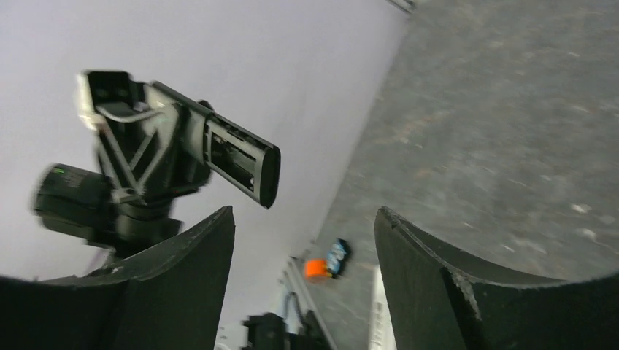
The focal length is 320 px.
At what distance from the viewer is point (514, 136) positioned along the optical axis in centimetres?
37.9

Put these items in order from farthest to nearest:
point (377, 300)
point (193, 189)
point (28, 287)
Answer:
1. point (377, 300)
2. point (193, 189)
3. point (28, 287)

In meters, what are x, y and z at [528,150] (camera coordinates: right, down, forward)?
(0.252, -0.029, 0.358)

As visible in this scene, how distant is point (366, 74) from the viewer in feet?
2.66

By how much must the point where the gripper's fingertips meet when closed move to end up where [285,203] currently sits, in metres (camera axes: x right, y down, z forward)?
(-0.056, 0.054, 0.681)

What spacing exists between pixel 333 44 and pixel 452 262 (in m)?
0.77

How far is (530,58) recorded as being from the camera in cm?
39.8

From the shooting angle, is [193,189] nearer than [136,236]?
Yes

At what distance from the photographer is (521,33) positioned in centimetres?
42.3

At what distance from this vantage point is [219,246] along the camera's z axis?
0.12 metres

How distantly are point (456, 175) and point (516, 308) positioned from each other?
1.407 feet

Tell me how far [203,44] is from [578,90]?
658mm

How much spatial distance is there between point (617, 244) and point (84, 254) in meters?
0.90

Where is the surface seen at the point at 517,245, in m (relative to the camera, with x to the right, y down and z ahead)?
(0.222, 0.073, 0.331)

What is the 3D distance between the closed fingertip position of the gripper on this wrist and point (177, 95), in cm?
13.9

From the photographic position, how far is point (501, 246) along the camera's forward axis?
0.35 meters

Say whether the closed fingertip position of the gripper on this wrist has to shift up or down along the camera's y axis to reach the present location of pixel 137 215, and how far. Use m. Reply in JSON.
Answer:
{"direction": "down", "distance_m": 0.021}

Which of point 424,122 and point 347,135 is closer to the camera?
point 424,122

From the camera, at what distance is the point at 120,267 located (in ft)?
0.26

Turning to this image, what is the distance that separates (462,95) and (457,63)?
0.07 m

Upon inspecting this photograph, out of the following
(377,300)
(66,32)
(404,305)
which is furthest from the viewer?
(66,32)

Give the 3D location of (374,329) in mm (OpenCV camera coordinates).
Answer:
(96, 220, 452)

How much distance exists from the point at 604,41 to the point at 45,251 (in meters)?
1.01

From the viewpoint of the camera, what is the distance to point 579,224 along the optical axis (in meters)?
0.29

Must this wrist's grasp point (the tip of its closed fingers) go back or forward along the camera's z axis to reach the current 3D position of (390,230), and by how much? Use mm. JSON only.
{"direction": "back", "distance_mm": 31}

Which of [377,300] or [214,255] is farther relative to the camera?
[377,300]

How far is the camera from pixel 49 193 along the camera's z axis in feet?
0.93
